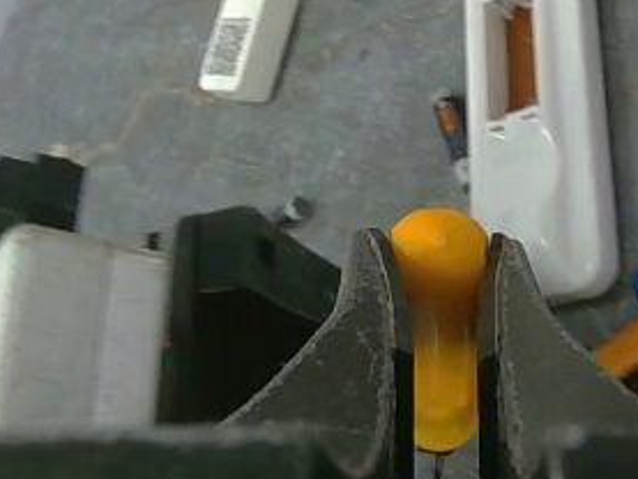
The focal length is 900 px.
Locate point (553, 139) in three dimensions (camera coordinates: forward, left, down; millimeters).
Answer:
(264, -71, -30)

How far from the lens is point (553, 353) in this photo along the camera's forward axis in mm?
99

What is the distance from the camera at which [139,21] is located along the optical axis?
554mm

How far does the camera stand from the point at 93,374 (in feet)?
0.468

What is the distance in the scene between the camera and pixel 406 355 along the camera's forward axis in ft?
0.357

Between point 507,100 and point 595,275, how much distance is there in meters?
0.072

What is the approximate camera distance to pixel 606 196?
10.08 inches

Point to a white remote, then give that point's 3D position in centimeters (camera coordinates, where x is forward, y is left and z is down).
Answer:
(540, 100), at (27.1, -6.8, -4.3)

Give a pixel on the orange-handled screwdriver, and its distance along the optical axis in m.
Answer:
(438, 325), 0.133 m

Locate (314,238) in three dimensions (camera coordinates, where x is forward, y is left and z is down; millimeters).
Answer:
(377, 1, -1)

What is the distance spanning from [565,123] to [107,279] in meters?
0.162

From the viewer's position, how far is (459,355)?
0.446 ft

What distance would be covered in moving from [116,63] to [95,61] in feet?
0.104

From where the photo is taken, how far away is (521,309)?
11.5cm

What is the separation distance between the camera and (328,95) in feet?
1.284

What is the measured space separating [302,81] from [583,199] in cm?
18.6
